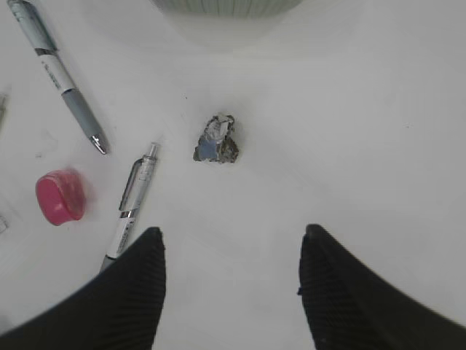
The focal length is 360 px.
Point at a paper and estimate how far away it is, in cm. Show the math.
Pixel: (216, 141)
Opposite edges: (215, 162), (219, 114)
Apparent size = √((219 − 215)² + (162 − 114)²) = 48 px
Physical size ≈ 3.6 cm
Distance = focal length × physical size ÷ apparent size = 360 × 3.6 ÷ 48 = 27.0 cm
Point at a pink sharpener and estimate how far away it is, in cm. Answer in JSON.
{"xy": [60, 197], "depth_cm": 25.6}
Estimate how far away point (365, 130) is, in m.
0.29
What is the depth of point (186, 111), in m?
0.29
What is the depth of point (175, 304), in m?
0.29
